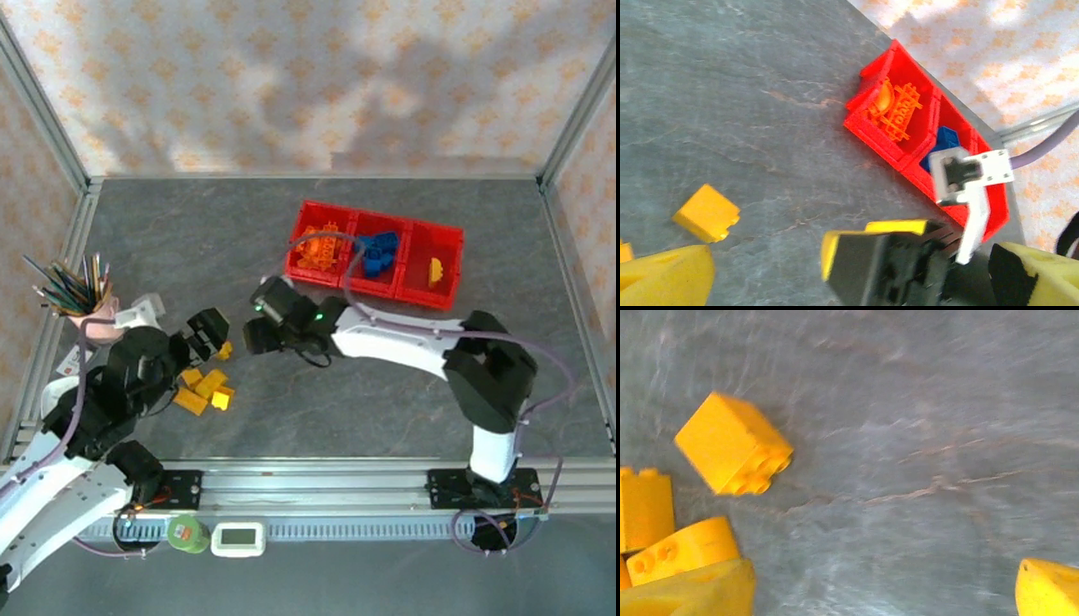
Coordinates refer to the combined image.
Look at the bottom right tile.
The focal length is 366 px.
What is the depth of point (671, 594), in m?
0.071
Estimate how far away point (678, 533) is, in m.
0.186
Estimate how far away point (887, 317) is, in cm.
18.9
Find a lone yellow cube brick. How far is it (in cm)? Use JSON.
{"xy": [734, 444], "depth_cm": 16.8}
